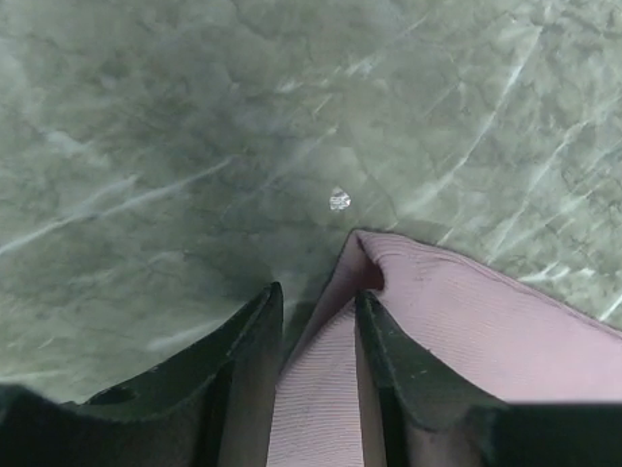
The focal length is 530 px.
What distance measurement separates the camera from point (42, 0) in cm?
10.3

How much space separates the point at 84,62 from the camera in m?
0.110

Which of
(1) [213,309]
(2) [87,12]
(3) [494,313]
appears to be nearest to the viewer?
(2) [87,12]

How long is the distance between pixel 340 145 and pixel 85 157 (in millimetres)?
62

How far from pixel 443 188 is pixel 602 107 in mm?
62

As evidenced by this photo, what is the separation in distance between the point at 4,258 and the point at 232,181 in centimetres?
5.5

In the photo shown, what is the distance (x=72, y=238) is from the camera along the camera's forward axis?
0.126m

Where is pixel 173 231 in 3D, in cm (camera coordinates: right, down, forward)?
(-3.4, 0.0, 13.4)

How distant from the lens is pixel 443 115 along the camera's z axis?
14.7cm

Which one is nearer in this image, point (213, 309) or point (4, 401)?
point (4, 401)

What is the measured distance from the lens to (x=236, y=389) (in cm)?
8.6

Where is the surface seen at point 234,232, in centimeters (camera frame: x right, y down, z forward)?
(-2.0, 0.0, 14.1)

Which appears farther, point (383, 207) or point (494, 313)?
point (494, 313)

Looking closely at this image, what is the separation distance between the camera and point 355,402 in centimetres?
18.9

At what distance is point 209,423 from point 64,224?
7.4cm

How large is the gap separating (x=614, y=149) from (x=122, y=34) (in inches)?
6.29

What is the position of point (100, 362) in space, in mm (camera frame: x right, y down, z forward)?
(-57, 35, 144)

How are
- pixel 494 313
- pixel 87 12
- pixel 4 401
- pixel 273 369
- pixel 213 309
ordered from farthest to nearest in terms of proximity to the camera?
pixel 494 313 → pixel 213 309 → pixel 273 369 → pixel 87 12 → pixel 4 401

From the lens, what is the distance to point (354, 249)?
0.515 ft

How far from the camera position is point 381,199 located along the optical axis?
15.2 centimetres

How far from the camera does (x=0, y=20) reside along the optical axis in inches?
4.03

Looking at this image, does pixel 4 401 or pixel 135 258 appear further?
pixel 135 258

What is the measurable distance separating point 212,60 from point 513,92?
0.088 m
